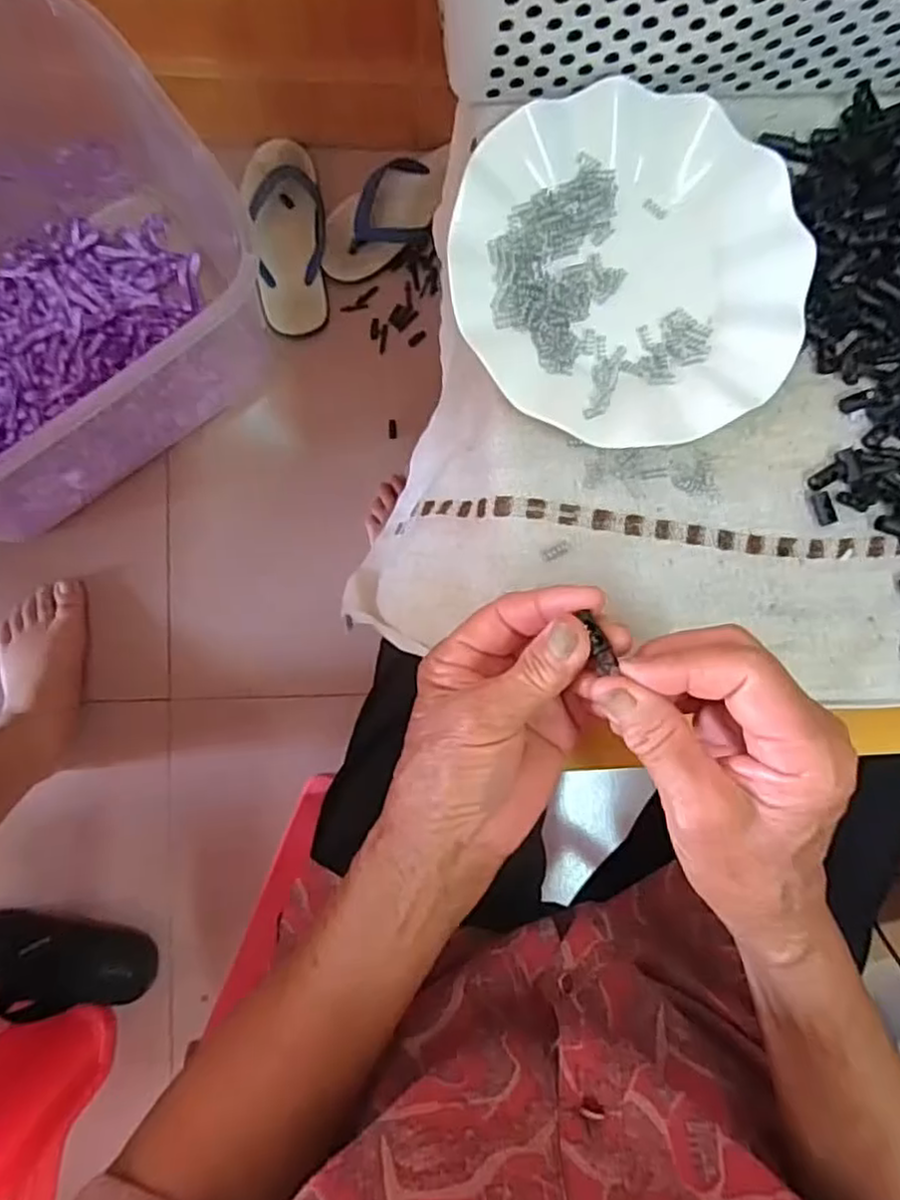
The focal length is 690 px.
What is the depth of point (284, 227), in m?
0.83
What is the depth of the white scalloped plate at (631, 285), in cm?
36.0
